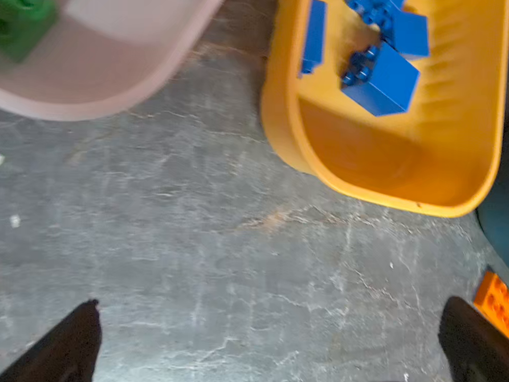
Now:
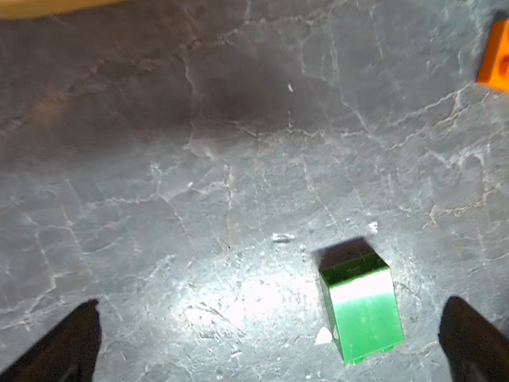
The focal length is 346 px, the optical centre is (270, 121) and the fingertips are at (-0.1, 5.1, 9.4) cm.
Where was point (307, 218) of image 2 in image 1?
[375, 356]
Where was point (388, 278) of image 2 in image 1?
out of view
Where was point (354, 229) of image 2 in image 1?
[396, 374]
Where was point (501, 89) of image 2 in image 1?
[485, 313]
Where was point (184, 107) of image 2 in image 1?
[339, 253]
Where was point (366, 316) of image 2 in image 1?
out of view
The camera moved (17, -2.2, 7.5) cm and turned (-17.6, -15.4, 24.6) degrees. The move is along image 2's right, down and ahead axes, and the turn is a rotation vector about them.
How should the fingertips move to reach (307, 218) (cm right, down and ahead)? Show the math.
Same point in image 1: (375, 356)
Lens distortion: small
Corrected for the turn = (375, 356) rotated by (17.6, 15.4, -24.6) degrees = (537, 167)
Parallax in x = 537 - 307 = 230 px
Pixels from centre = 537 - 270 = 267 px
Depth = (focal length × move right - pixels from centre × move ahead) / parallax = (346 × 17 - 267 × 7.5) / 230 = (5882 - 2002.5) / 230 = 3879.5 / 230 = 16.9 cm
Right of the camera ≈ 1.8 cm
Down from the camera ≈ 4.4 cm
Offset = (right, down, depth) - fingertips = (1.8, 4.4, 16.9) - (-0.1, 5.1, 9.4) = (1.9, -0.7, 7.5) cm
Between the fingers? no
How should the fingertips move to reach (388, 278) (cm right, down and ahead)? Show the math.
Same point in image 1: out of view, so can't triangulate
Depth ≈ 16.5 cm
Right of the camera ≈ 5.6 cm
Down from the camera ≈ 7.0 cm
Offset = (right, down, depth) - fingertips = (5.6, 7.0, 16.5) - (-0.1, 5.1, 9.4) = (5.7, 1.9, 7.1) cm
Between the fingers? no
